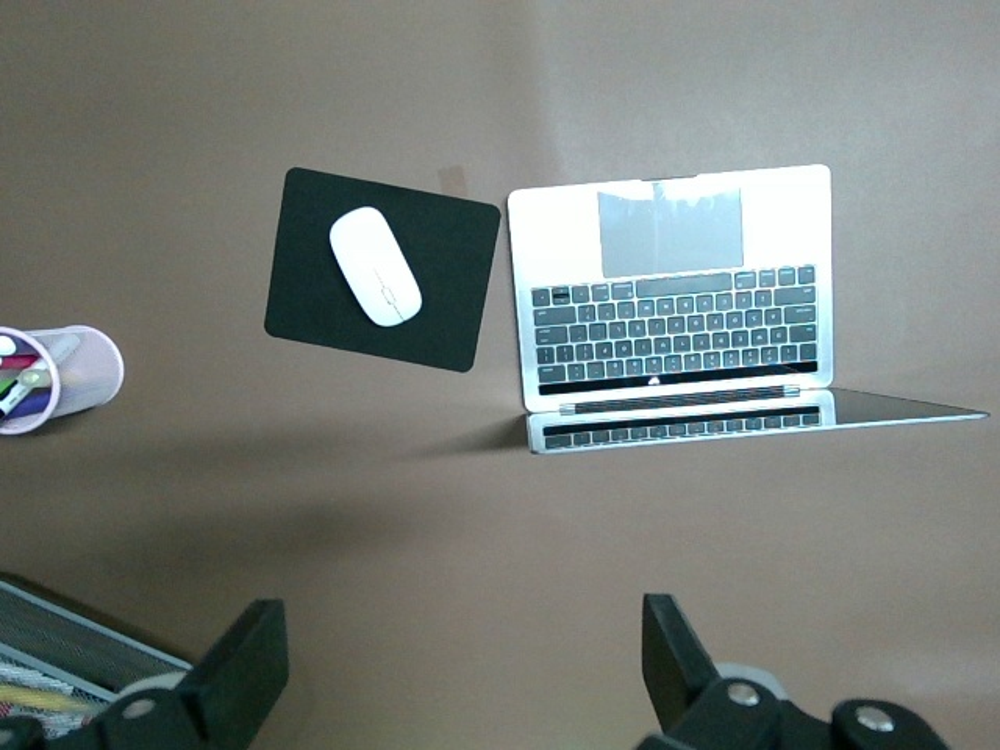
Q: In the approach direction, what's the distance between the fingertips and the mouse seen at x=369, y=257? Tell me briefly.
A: 405 mm forward.
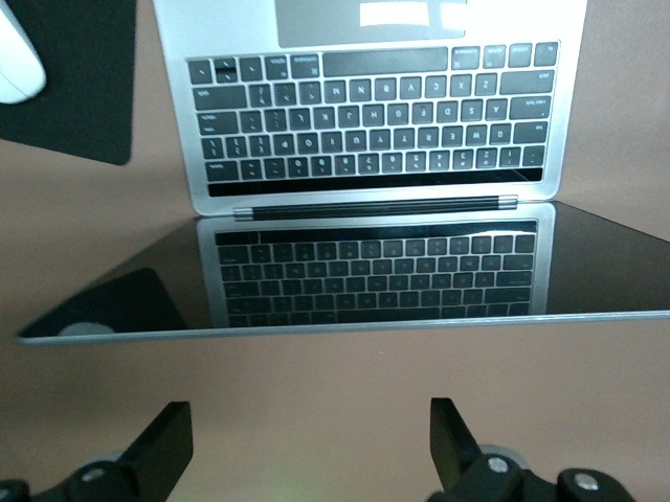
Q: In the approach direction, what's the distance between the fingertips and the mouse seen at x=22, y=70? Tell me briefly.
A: 140 mm forward.
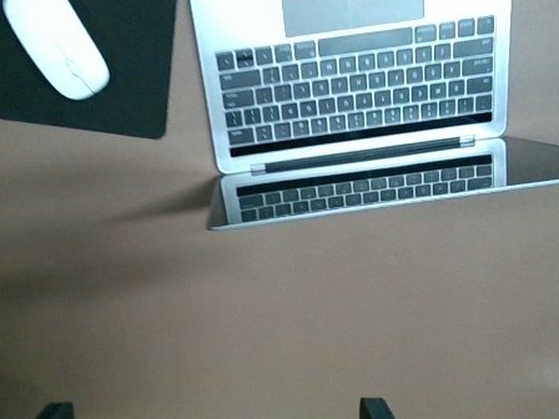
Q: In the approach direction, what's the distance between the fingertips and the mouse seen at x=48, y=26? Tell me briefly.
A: 291 mm forward.
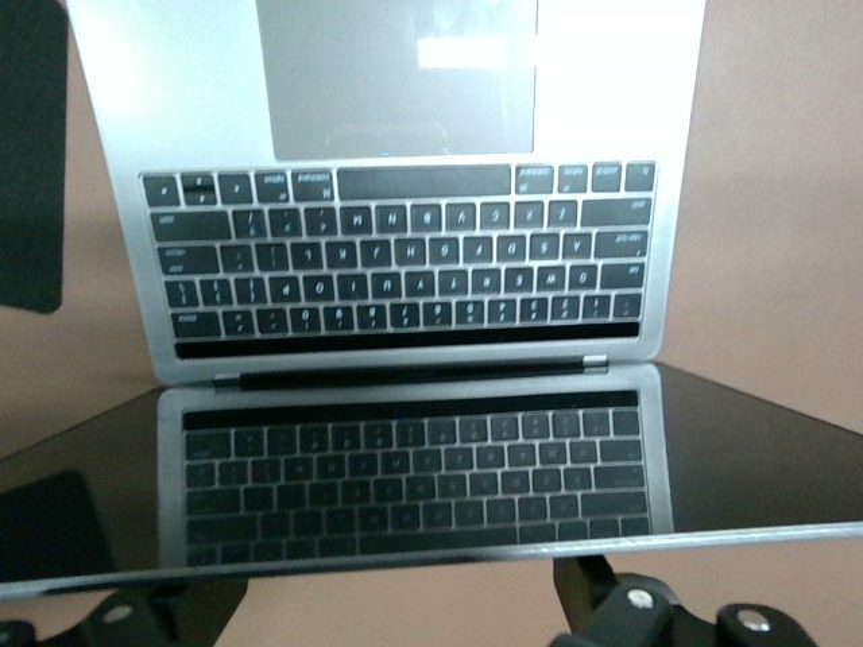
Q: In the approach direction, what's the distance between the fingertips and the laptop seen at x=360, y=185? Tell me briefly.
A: 122 mm forward.
